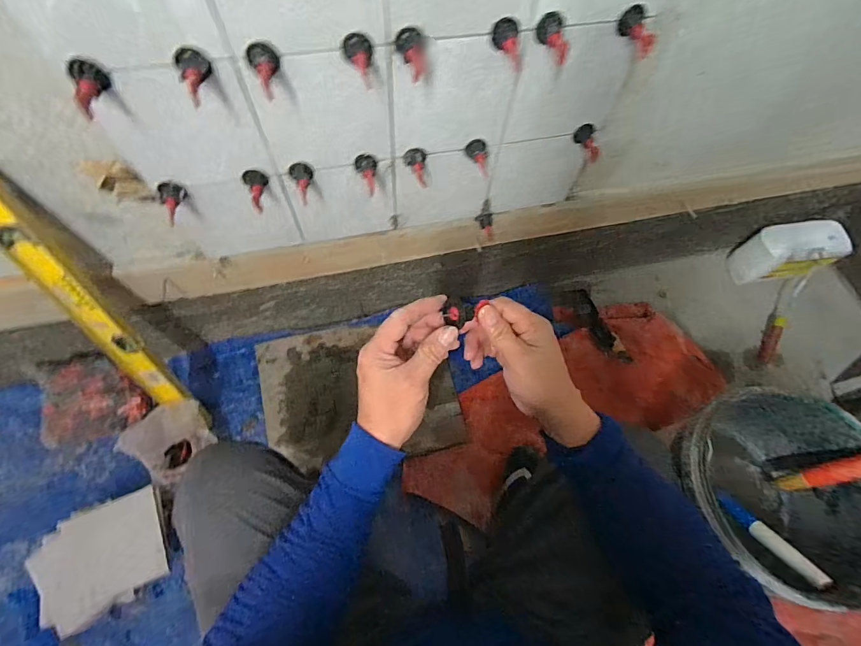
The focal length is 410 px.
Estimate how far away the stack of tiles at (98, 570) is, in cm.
75.1
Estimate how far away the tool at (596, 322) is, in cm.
100.7
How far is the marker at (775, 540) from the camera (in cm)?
67.5
